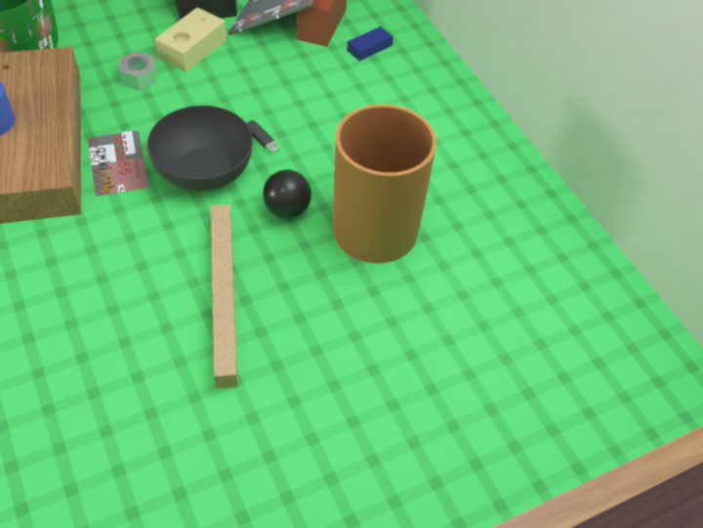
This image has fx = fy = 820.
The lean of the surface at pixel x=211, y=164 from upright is 90°.
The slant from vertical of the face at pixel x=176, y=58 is 0°.
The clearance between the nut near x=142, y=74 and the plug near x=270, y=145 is 12.6 cm.
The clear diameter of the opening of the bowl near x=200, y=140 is 10.3 cm.
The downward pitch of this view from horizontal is 53°.
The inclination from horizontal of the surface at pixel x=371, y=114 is 90°.
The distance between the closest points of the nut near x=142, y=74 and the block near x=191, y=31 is 1.7 cm.
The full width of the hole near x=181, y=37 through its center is 2.0 cm.
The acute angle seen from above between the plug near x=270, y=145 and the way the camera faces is 42°.
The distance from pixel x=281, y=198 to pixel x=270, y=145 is 11.1 cm.
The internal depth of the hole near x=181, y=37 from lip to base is 0.8 cm.
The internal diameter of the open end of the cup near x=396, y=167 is 8.2 cm.
